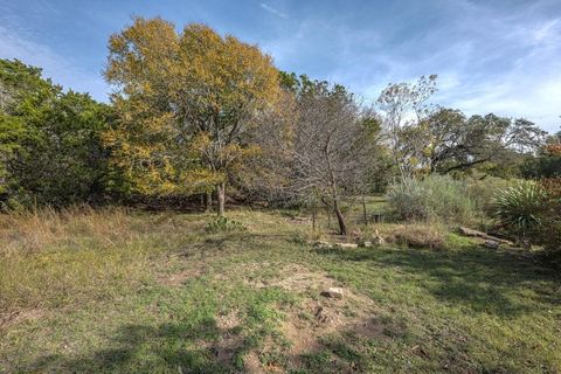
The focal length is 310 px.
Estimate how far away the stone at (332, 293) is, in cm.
354.3
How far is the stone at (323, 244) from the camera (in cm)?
572.7
